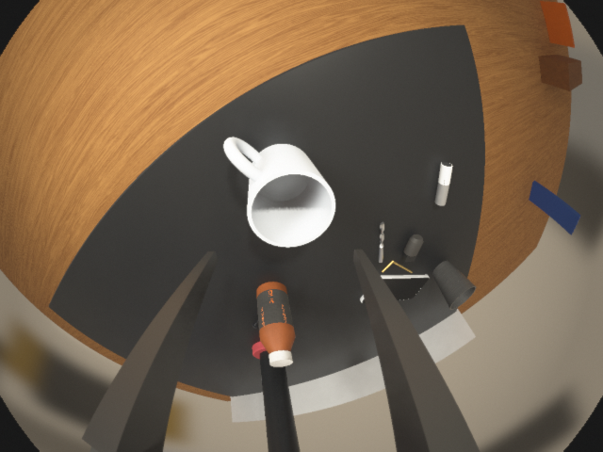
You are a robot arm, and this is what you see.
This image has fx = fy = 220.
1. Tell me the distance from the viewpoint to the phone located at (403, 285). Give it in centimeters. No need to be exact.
About 40 centimeters from the camera.
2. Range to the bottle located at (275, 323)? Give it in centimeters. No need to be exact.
26 centimeters or so.
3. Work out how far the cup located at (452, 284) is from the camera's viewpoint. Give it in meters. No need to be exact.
The cup located at (452, 284) sits about 0.35 meters away.
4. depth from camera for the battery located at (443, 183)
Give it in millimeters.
259 millimeters from the camera.
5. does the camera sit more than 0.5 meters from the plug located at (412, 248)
No.
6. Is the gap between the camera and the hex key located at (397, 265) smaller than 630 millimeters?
Yes.
